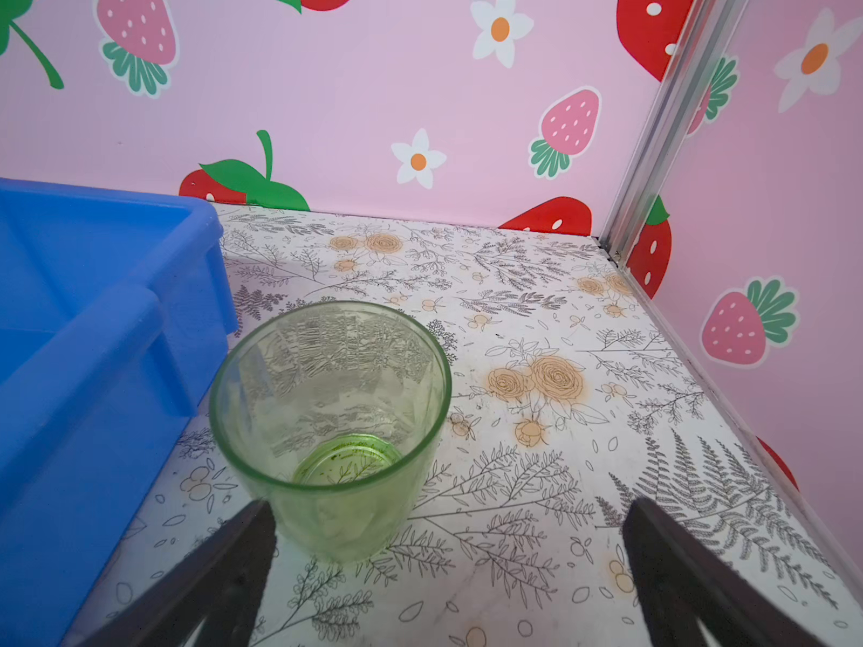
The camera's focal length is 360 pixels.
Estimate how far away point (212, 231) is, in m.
0.19
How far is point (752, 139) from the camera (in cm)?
32.5
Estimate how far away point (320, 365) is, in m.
0.17
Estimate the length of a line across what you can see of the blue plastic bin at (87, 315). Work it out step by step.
Physical size ≈ 18.0 cm
Opposite edges: (87, 188), (87, 593)
Apparent size = 593 − 188 = 405 px
